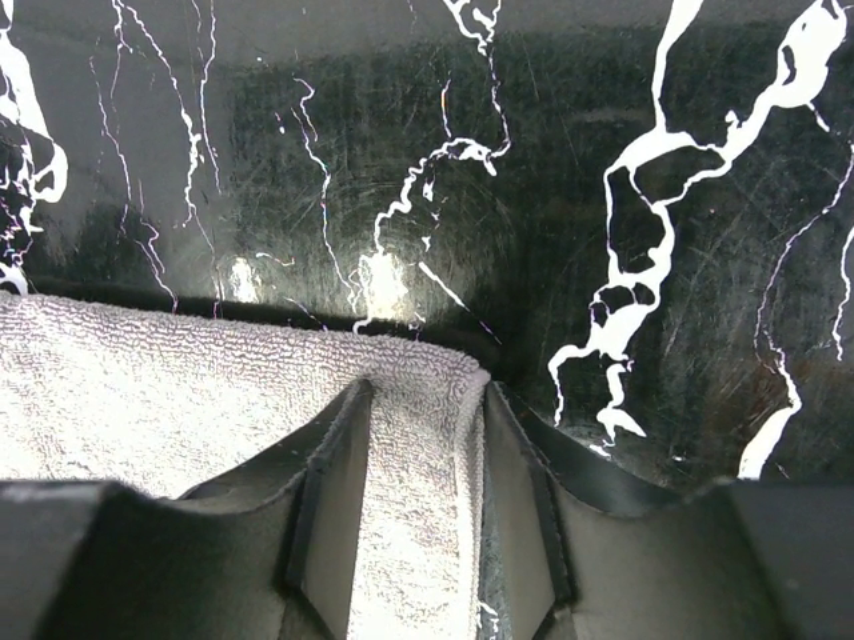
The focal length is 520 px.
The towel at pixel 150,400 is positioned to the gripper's left.
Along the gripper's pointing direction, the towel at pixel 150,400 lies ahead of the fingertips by 1.3 cm.
